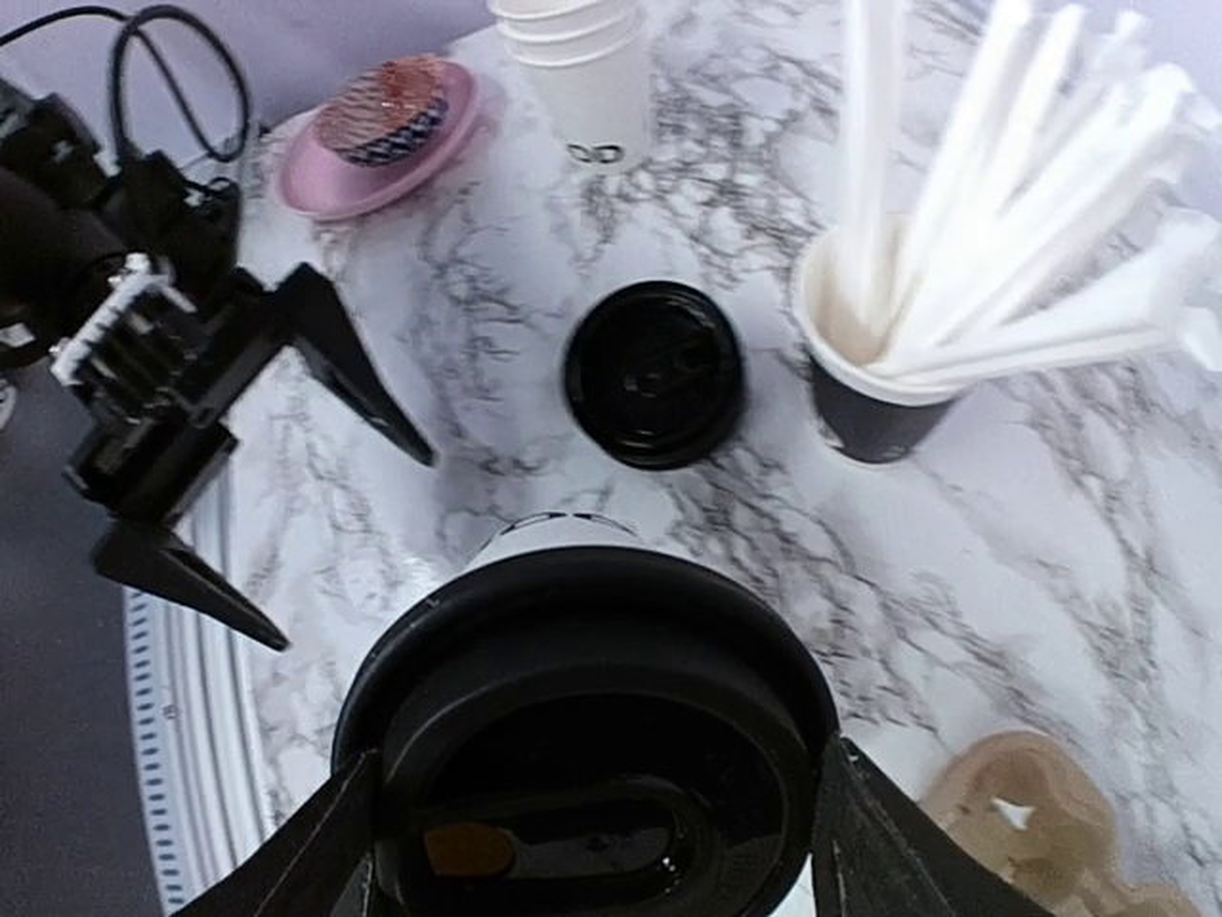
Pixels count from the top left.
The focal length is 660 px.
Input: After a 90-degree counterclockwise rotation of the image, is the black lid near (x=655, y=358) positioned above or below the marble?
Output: below
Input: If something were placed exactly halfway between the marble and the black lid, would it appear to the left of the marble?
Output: yes
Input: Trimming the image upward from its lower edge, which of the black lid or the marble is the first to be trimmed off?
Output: the marble
